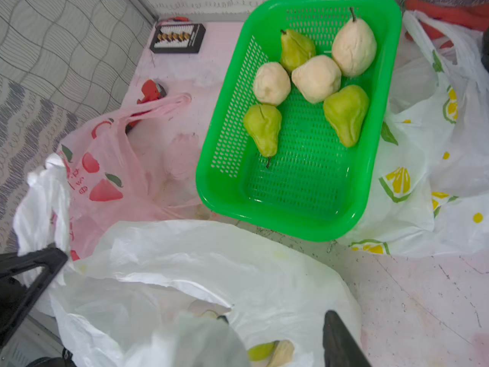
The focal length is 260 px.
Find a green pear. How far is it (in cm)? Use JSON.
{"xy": [298, 46], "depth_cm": 45.3}
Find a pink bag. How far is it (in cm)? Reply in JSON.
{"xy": [110, 183], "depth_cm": 45.9}
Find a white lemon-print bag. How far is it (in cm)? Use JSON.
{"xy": [460, 186], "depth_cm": 33.6}
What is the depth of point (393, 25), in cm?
36.9
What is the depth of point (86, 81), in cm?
63.0
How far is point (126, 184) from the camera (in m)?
0.471
